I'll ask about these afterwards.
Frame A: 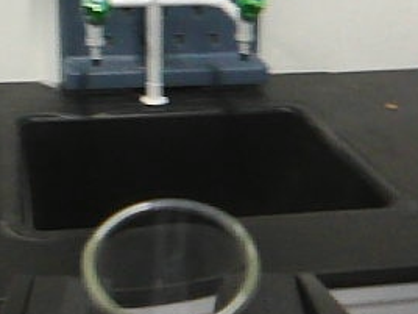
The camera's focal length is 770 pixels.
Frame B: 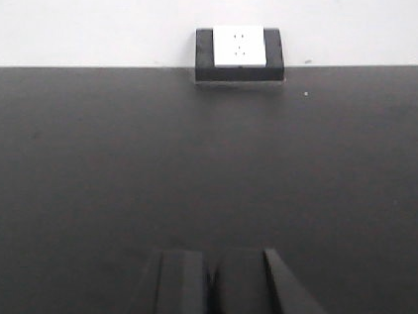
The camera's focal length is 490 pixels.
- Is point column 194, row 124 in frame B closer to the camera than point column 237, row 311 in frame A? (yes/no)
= No.
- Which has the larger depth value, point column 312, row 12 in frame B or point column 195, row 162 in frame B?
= point column 312, row 12 in frame B
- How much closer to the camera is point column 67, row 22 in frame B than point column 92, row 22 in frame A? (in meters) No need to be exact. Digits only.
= 0.3
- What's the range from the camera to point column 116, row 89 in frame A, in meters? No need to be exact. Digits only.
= 1.4
